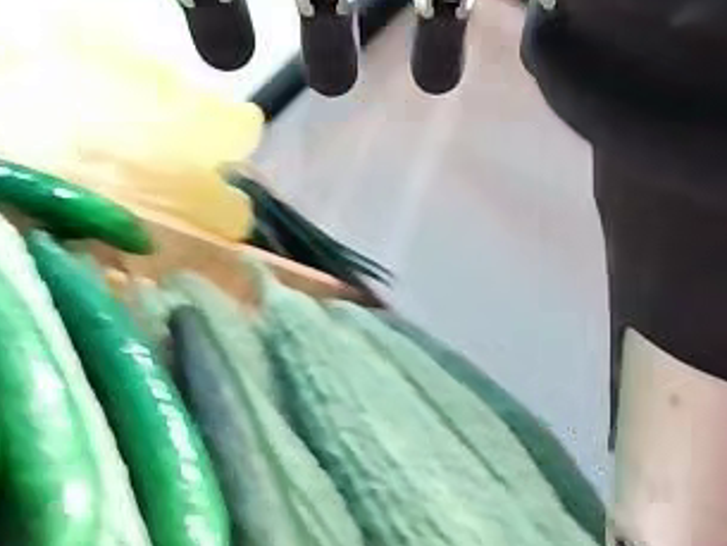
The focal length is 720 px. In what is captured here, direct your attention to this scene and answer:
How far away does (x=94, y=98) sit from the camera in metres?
0.471

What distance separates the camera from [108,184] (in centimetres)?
45.1

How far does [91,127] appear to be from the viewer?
458 millimetres

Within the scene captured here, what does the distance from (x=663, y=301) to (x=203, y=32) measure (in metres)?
0.123

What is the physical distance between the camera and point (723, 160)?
6.3 centimetres

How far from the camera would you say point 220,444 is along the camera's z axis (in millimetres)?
278

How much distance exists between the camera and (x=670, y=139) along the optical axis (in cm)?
6.6

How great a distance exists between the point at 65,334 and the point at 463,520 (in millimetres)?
168

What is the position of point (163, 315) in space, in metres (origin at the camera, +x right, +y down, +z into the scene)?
(-0.098, 0.021, 0.362)

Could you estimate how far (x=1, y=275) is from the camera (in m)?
0.255

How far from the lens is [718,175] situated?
64 millimetres

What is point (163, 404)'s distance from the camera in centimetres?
26.7

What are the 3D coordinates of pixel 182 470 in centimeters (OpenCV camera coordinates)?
(-5.9, 6.5, 24.4)

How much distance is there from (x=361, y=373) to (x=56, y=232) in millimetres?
184

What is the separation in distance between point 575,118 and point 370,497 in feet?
0.801

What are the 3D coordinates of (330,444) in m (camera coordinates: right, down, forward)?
(-0.014, 0.073, 0.312)
